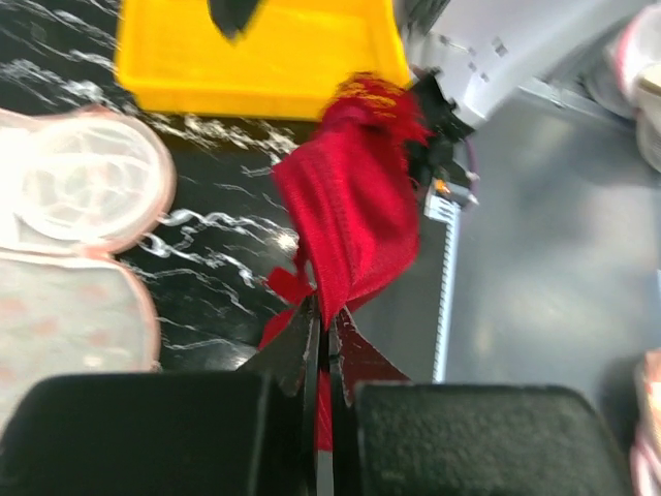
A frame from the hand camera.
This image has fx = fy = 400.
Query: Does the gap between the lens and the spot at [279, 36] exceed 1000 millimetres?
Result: No.
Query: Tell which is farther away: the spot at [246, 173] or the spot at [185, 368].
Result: spot at [246, 173]
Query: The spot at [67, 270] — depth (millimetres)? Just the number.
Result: 416
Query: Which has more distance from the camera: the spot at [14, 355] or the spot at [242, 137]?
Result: spot at [242, 137]
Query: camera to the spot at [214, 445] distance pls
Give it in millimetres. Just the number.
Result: 37
